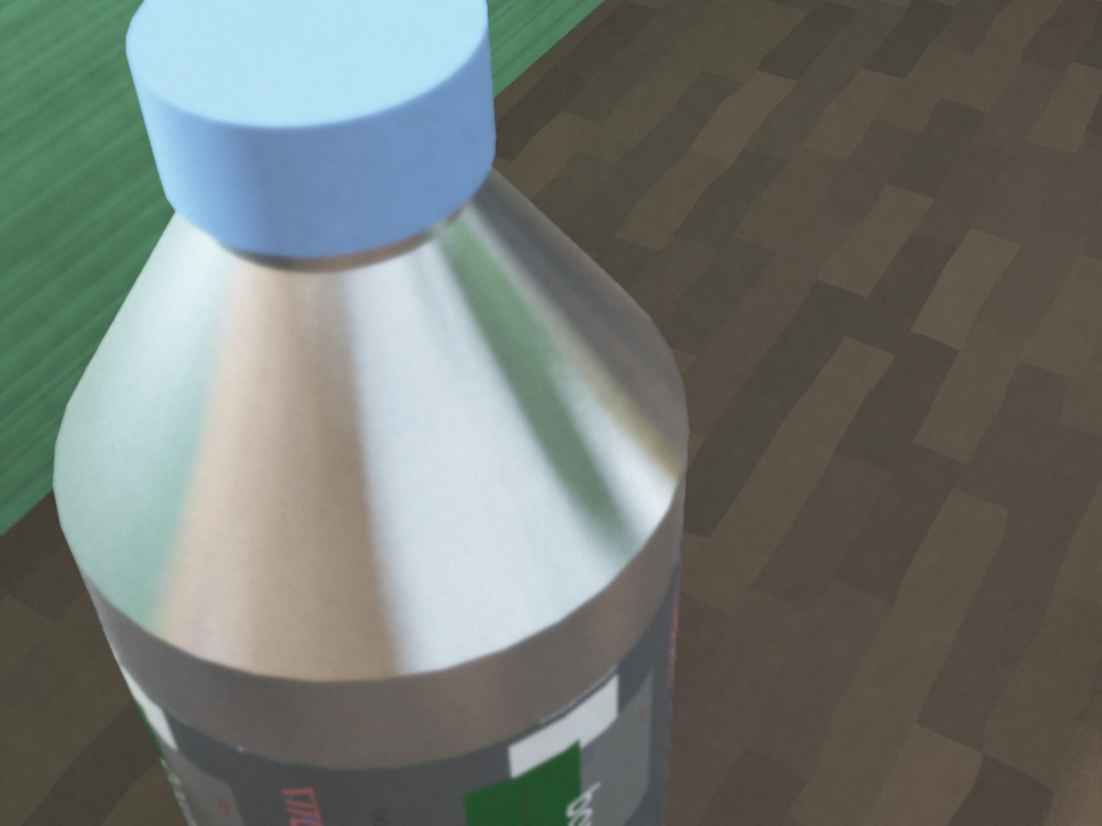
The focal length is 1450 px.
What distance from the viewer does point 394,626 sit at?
13.2 centimetres

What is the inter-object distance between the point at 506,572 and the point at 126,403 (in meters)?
0.04

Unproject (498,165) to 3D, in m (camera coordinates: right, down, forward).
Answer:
(-0.013, -0.062, 0.367)

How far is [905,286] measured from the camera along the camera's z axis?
0.33m

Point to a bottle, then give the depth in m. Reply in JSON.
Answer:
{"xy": [374, 446], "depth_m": 0.128}

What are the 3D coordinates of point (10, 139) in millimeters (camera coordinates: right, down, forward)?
(-94, -47, 252)

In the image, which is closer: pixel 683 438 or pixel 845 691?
pixel 683 438

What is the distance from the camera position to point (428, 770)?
0.14 metres

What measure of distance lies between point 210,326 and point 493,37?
10.34 inches

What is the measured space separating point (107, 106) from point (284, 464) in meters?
0.16

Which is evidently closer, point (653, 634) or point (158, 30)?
point (158, 30)

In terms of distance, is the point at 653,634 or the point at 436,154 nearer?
the point at 436,154

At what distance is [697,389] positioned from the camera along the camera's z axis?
1.017 ft

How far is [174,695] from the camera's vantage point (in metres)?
0.14

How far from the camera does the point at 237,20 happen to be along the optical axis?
0.12m

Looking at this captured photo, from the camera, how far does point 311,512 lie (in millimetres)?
129

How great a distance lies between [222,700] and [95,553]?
19 mm

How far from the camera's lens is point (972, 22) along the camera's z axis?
407 mm
